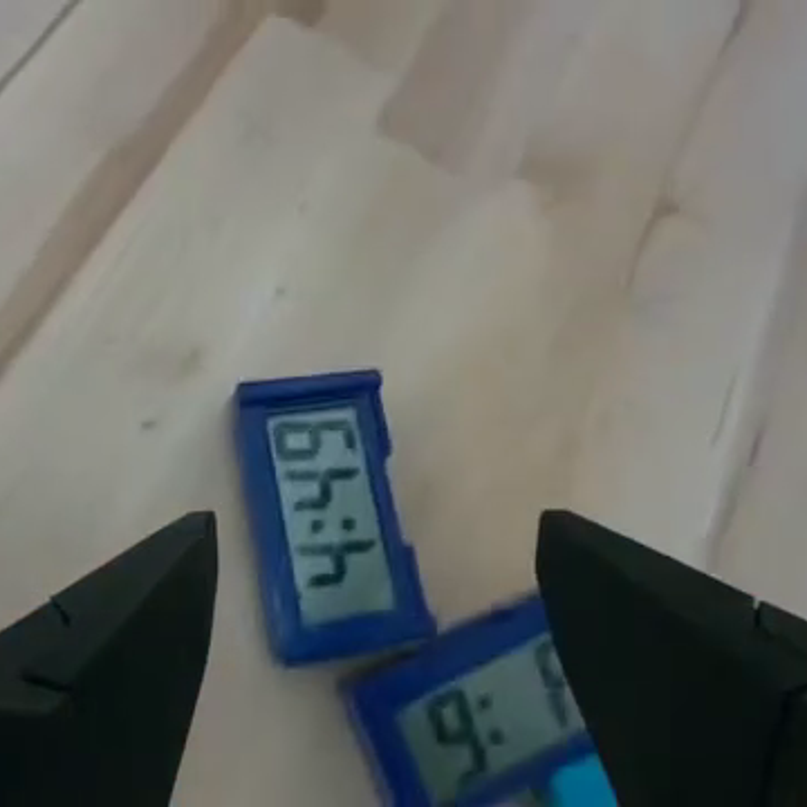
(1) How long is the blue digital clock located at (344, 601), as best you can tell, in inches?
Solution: around 2.4 in
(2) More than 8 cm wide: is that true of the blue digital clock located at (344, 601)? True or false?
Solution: False.
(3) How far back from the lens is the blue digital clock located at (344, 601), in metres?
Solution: I'd estimate 0.157 m.
